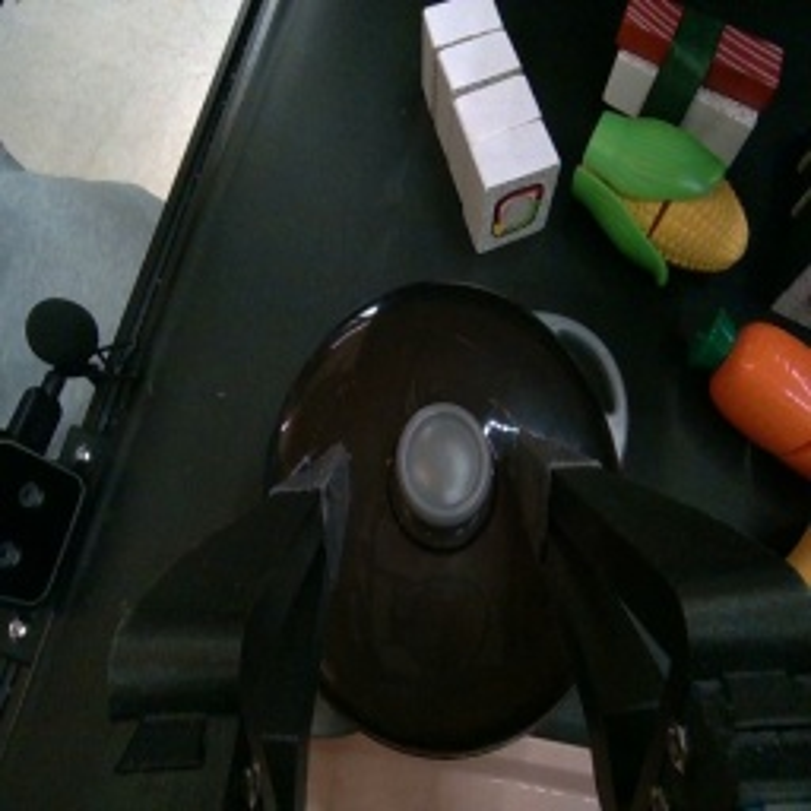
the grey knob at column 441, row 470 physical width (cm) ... 3
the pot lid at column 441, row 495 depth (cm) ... 16
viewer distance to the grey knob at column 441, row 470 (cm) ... 16
